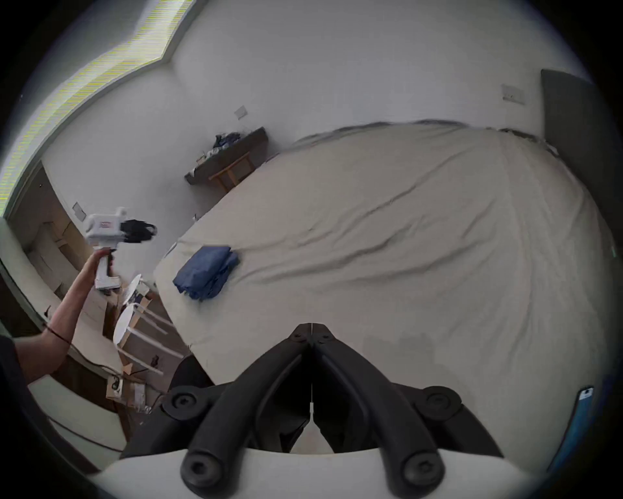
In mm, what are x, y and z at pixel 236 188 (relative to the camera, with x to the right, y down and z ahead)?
(-500, -408, 1118)

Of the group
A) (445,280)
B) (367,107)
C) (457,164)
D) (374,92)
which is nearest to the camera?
(445,280)

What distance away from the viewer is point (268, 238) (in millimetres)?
530

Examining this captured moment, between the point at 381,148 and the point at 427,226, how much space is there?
556 millimetres

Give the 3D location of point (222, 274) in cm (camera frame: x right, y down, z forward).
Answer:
(-24.6, 6.8, 47.0)

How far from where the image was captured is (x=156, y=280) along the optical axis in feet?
2.260

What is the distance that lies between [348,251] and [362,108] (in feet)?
3.910

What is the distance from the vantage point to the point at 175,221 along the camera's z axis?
6.046ft

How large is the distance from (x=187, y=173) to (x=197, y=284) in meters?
2.056

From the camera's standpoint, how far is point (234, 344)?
32.2cm

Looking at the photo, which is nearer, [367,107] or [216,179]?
[367,107]

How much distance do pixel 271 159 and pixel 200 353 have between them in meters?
1.345

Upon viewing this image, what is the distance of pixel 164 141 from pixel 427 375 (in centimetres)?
274.0

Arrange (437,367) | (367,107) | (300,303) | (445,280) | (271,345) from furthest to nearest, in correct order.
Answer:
(367,107) > (300,303) > (271,345) > (445,280) > (437,367)

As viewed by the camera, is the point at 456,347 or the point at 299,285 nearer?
the point at 456,347

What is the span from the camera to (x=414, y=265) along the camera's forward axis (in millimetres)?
303

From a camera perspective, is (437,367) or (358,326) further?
(358,326)

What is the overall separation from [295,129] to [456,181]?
4.650 feet

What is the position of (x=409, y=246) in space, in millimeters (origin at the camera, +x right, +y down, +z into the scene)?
(195, -8, 335)

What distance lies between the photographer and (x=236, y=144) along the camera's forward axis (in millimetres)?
1353

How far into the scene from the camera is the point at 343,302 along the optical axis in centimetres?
30.9

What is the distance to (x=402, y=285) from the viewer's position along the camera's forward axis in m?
0.288

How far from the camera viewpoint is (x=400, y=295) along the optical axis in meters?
0.278
